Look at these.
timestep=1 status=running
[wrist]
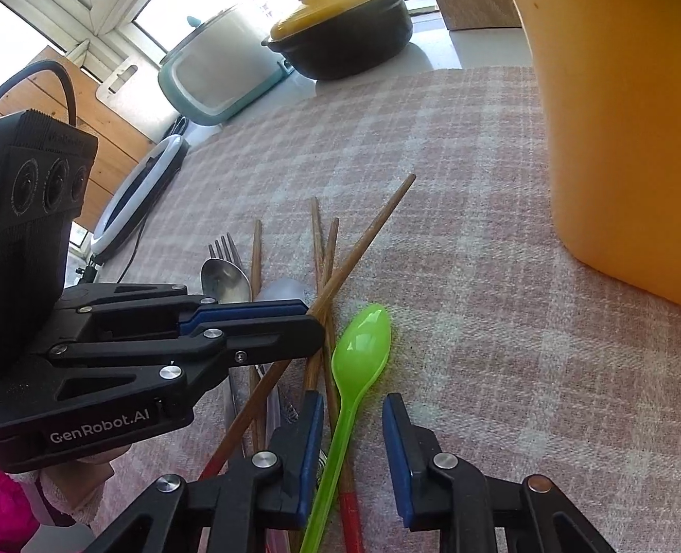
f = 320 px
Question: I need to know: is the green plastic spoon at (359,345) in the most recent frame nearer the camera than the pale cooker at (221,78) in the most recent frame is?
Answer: yes

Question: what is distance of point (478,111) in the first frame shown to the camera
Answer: around 18.0 cm

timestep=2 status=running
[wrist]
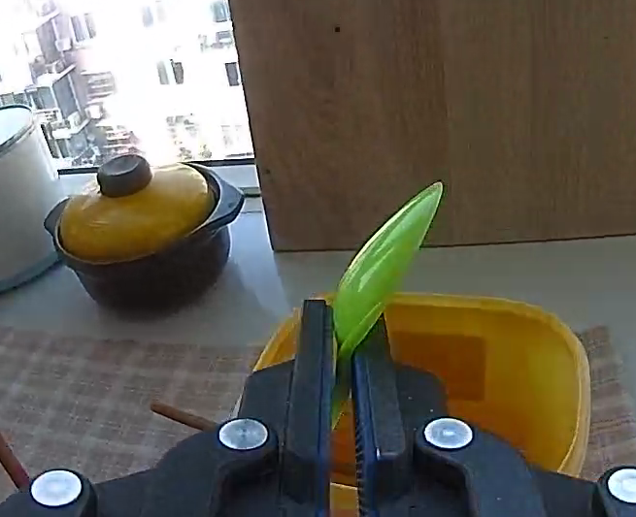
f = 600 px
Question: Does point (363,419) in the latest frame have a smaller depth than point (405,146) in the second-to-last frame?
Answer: yes

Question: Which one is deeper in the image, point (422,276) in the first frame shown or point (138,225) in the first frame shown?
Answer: point (138,225) in the first frame shown

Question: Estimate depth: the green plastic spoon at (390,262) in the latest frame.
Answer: around 12.1 cm

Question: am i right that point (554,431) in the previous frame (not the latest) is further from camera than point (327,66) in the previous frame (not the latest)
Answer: no

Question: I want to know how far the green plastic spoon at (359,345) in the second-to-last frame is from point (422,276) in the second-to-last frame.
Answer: around 4.5 cm

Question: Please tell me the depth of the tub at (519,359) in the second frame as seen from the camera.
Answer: around 28.1 cm

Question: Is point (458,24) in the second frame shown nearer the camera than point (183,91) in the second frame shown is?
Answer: yes

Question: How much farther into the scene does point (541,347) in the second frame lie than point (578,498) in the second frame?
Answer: around 19.2 cm

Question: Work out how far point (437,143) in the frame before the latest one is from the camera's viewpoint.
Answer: around 18.1 cm

